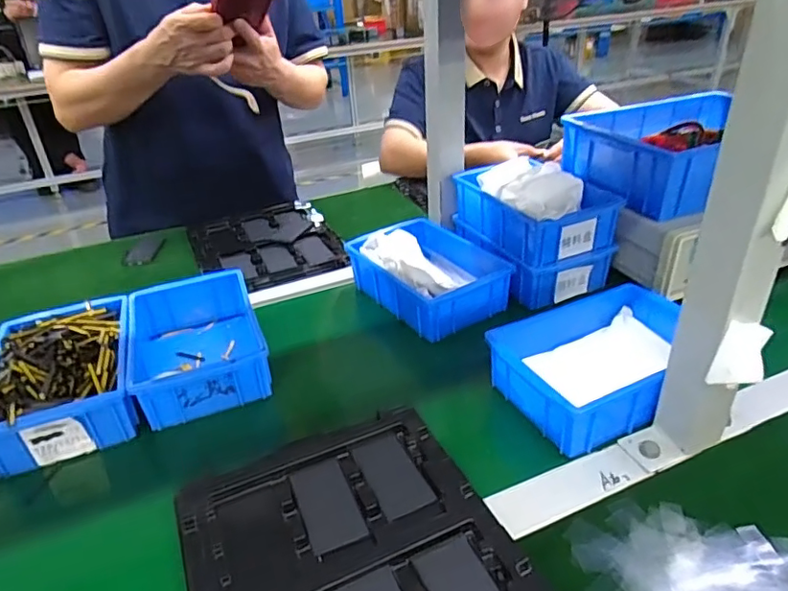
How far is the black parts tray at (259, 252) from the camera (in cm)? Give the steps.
Opposite edges: (198, 266), (334, 232)
Actual span ≈ 23.1 cm
Span in the image = √((334 − 198)² + (266 − 232)²) = 140 px
Focal length ≈ 550 px
Depth = focal length × actual span ÷ span in the image = 550 × 23.1 ÷ 140 = 90.8 cm
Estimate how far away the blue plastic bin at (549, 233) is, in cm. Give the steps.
Opposite edges: (456, 207), (614, 234)
Actual span ≈ 21.4 cm
Span in the image = √((614 − 456)² + (234 − 207)²) = 160 px
Depth = focal length × actual span ÷ span in the image = 550 × 21.4 ÷ 160 = 73.6 cm
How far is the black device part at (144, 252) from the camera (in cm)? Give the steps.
Opposite edges: (159, 236), (130, 266)
Actual span ≈ 6.8 cm
Span in the image = √((159 − 130)² + (266 − 236)²) = 42 px
Depth = focal length × actual span ÷ span in the image = 550 × 6.8 ÷ 42 = 89.0 cm
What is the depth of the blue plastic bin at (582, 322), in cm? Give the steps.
Opposite edges: (491, 379), (680, 312)
Actual span ≈ 20.2 cm
Span in the image = √((680 − 491)² + (379 − 312)²) = 201 px
Depth = focal length × actual span ÷ span in the image = 550 × 20.2 ÷ 201 = 55.3 cm
